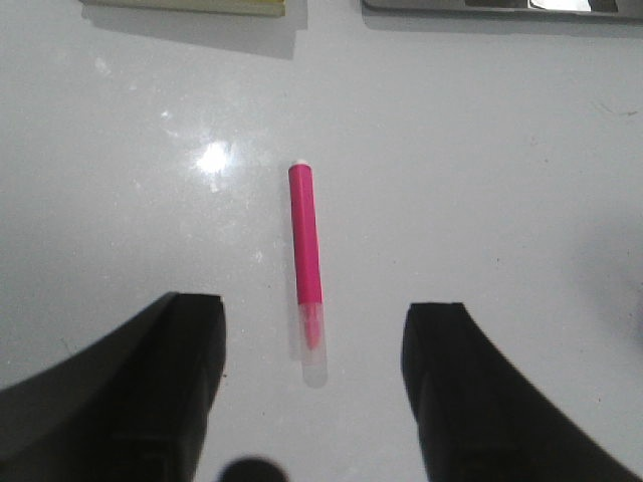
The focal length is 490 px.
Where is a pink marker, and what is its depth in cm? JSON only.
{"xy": [299, 175], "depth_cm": 32.5}
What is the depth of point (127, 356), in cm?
8.5
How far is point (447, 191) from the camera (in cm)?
35.2
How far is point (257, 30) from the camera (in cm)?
38.3
